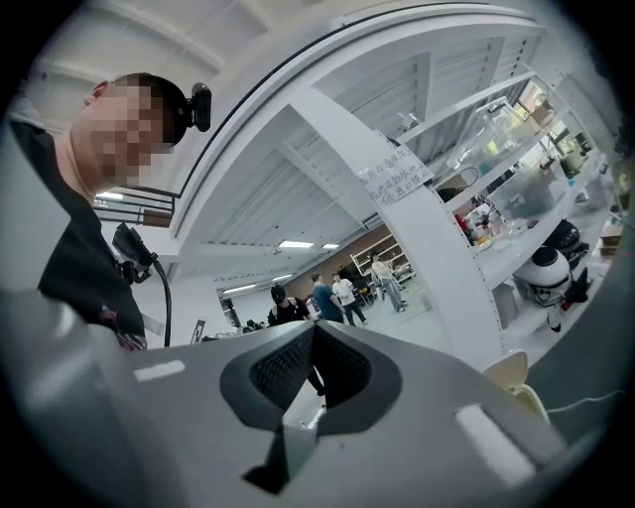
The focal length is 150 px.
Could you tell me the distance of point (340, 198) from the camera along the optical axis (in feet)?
10.139

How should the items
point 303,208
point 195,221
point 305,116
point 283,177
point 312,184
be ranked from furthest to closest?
1. point 303,208
2. point 312,184
3. point 283,177
4. point 195,221
5. point 305,116

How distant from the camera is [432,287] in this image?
0.522 m

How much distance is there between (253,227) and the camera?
2.645m

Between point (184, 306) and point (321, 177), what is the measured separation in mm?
3797

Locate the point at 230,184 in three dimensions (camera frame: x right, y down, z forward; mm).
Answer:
(-925, -707, 1372)

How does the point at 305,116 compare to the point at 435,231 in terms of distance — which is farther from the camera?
the point at 305,116

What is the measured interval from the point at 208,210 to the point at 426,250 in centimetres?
206.5

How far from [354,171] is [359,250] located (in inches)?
157.44

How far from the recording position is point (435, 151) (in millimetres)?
926

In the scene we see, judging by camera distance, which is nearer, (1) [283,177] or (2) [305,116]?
(2) [305,116]

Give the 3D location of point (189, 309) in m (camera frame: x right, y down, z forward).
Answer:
(-2.823, 1.269, 2.546)

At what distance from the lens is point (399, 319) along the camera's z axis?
275.9cm

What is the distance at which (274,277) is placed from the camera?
14.192 feet

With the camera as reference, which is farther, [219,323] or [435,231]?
[219,323]

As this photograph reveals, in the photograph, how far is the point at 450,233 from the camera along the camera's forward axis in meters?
0.494

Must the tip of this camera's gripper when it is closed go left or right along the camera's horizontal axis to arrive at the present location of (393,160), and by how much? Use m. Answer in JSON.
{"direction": "right", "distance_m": 0.354}

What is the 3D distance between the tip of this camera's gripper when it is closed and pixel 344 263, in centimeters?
460.6

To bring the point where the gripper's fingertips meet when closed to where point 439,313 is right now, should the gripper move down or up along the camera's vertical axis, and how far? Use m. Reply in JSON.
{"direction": "down", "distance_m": 0.215}

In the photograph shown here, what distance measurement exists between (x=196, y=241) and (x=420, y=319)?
399.3 cm

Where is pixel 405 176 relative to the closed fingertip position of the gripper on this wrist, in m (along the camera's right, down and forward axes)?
(0.393, -0.386, 0.464)

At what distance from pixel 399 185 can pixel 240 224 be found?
246.0 centimetres

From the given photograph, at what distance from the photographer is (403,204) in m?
0.579

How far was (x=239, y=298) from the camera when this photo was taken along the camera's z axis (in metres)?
3.950

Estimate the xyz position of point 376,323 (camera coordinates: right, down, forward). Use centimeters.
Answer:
(132.3, 166.3, 309.0)

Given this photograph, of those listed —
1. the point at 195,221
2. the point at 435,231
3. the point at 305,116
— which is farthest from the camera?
the point at 195,221

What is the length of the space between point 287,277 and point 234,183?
3449 millimetres
